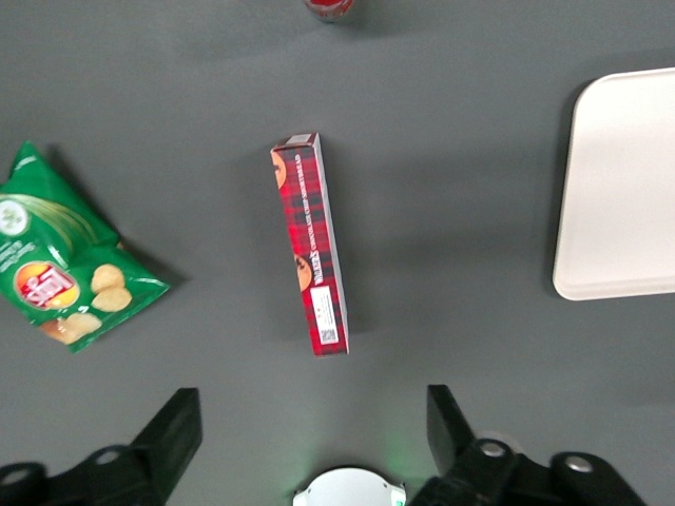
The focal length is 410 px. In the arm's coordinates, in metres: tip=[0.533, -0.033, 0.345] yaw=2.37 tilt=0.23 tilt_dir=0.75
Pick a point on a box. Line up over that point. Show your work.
Box: at (296, 155)
Going straight down, the gripper lands at: (328, 211)
Offset right in the image ~ -0.027 m
Offset up in the image ~ 0.055 m
Image right, in the arm's axes = (cos(yaw), sin(yaw)) = (cos(2.37), sin(2.37)) = (-0.717, 0.697)
Image up, in the arm's axes = (-sin(yaw), cos(yaw)) = (-0.697, -0.717)
Move = offset right * image right + offset up * image up = -0.027 * (-0.717, 0.697) + 0.055 * (-0.697, -0.717) = (-0.019, -0.058) m
New position = tip + move = (0.533, -0.033) + (-0.019, -0.058) = (0.514, -0.091) m
Length of the move = sqrt((-0.019)**2 + (-0.058)**2) = 0.061 m
Lined up already (within 0.02 m)? 0.061 >= 0.02, so no
